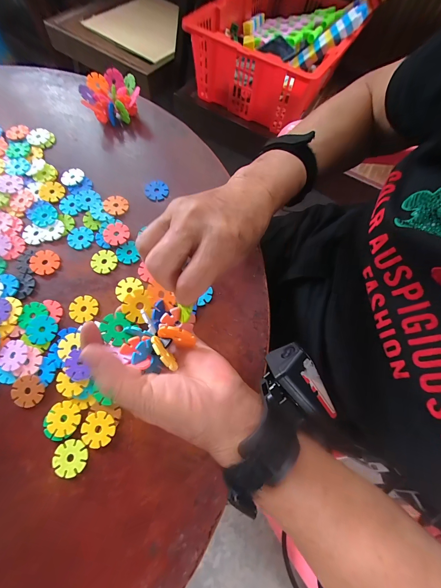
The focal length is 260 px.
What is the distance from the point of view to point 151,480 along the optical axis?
243mm

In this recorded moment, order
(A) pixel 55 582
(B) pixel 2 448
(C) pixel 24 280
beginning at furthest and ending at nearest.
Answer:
(C) pixel 24 280
(B) pixel 2 448
(A) pixel 55 582

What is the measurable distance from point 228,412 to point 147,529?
14.9 centimetres

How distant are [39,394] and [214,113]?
2.433ft

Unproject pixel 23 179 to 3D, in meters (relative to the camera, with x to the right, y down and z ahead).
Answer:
(-0.266, -0.155, 0.347)

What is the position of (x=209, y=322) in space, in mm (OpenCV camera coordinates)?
(-12, 33, 294)

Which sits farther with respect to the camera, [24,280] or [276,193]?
[24,280]

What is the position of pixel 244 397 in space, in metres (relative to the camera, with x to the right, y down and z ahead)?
(0.018, 0.077, 0.192)

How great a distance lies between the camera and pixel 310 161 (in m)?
0.235

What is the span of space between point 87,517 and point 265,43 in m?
0.978

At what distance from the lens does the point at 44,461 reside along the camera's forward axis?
245 mm

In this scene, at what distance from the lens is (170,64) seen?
0.811 m

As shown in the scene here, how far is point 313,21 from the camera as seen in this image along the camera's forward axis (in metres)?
0.665

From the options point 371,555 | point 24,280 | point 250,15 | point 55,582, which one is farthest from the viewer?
point 250,15

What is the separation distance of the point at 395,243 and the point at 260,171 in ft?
0.394

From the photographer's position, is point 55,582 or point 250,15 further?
point 250,15

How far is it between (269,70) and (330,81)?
11.02 inches

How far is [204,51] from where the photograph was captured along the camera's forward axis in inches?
23.89

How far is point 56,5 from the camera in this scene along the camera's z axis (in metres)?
1.020

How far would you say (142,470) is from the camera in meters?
0.246

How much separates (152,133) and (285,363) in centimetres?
39.4

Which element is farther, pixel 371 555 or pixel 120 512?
pixel 120 512

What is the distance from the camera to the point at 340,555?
0.156 m
